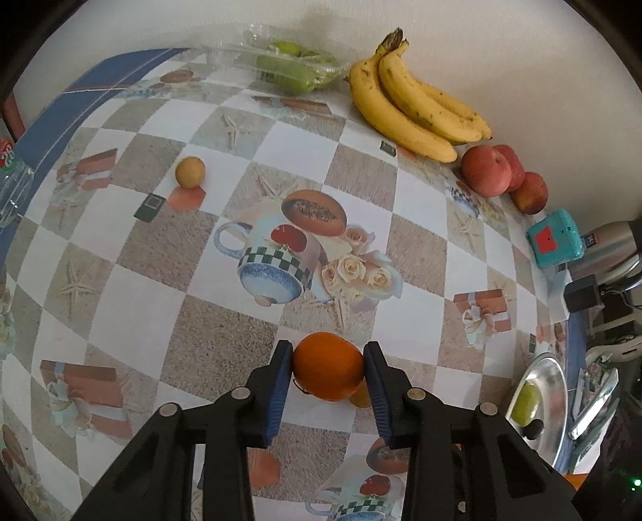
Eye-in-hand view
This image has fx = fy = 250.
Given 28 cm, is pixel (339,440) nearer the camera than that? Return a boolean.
true
